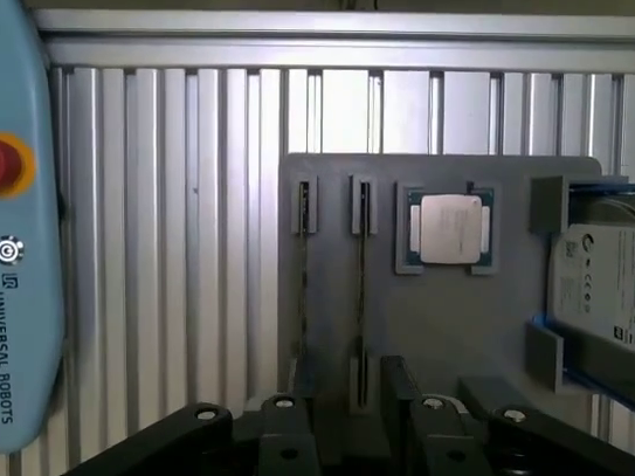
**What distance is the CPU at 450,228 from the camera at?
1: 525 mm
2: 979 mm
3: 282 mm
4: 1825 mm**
3: 282 mm

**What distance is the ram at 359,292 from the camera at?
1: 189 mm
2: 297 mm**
2: 297 mm

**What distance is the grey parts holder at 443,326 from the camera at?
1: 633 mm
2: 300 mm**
2: 300 mm

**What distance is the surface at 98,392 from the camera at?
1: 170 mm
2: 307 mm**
2: 307 mm

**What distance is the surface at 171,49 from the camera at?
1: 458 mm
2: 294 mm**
2: 294 mm

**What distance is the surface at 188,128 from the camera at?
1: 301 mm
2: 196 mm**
1: 301 mm

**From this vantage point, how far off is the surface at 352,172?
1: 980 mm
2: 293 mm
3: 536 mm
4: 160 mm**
2: 293 mm

